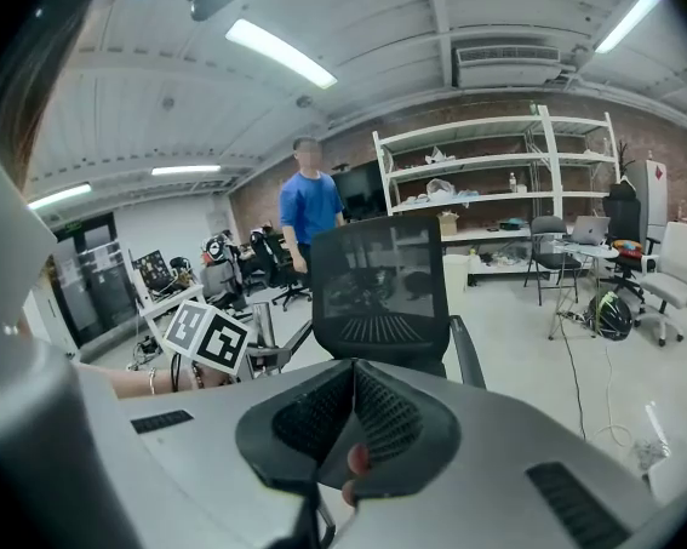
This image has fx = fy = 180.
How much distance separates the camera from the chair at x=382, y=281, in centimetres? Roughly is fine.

64 cm

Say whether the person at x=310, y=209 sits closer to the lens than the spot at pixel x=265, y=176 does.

yes

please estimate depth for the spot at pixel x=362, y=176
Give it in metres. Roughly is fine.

2.51 m

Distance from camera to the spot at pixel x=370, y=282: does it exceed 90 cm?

no

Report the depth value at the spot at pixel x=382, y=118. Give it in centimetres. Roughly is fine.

245 cm

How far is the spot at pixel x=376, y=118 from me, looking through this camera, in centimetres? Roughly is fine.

250 cm

